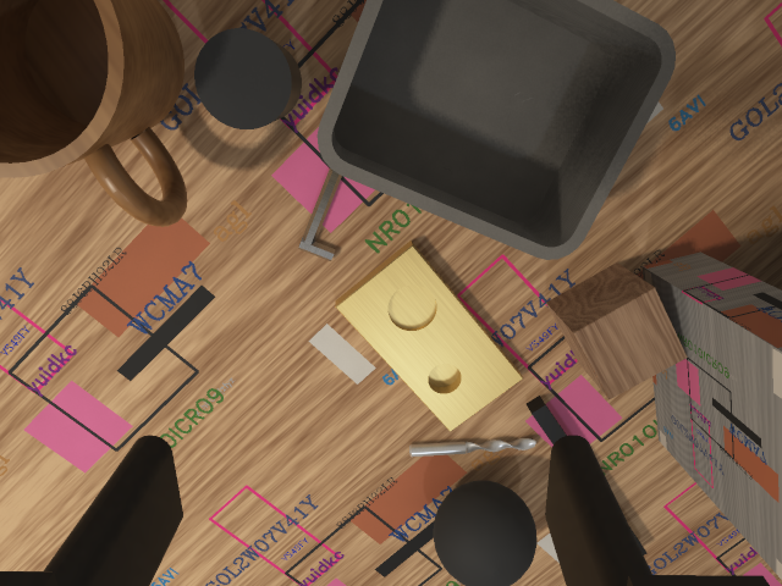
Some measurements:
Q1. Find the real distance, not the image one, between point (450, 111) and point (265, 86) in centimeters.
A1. 9.3 cm

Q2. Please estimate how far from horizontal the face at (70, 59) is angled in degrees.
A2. 0°

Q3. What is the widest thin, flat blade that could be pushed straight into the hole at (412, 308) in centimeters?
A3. 2.5 cm

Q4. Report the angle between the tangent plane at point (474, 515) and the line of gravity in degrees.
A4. 27°

